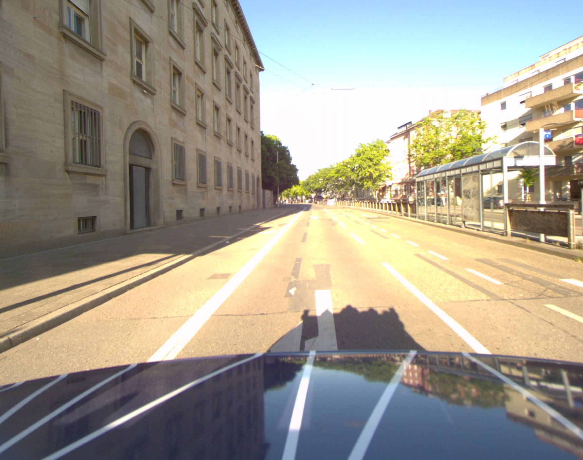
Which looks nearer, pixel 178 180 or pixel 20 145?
pixel 20 145

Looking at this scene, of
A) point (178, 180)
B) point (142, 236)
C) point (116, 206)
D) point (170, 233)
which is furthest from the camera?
point (178, 180)

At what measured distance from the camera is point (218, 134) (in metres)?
22.8

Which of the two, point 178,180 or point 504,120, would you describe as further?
point 504,120

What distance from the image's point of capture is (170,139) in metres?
15.5

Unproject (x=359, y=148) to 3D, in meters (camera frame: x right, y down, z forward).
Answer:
(15.56, -18.45, 64.74)

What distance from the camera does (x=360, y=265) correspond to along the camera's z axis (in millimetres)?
7315

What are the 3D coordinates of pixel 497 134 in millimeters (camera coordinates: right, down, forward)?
(28115, -12969, 37544)

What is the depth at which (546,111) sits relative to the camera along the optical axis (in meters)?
31.5

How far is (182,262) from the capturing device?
838cm

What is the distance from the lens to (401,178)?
6339cm

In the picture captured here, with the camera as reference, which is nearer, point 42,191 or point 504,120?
point 42,191

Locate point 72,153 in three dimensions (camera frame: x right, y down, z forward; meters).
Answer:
(-6.66, -2.39, 9.47)

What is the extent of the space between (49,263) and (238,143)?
22.8 meters

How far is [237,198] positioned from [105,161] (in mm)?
17831

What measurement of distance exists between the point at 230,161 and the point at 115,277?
20.8 meters

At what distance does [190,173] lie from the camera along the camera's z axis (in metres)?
18.0

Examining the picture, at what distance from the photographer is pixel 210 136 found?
839 inches

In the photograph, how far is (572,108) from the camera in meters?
28.0

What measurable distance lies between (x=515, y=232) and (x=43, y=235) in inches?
536

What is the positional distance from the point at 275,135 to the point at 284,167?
11326 millimetres

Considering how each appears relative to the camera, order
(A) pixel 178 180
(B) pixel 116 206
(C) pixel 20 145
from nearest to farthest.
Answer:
(C) pixel 20 145
(B) pixel 116 206
(A) pixel 178 180

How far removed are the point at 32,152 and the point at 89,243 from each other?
3.27 meters
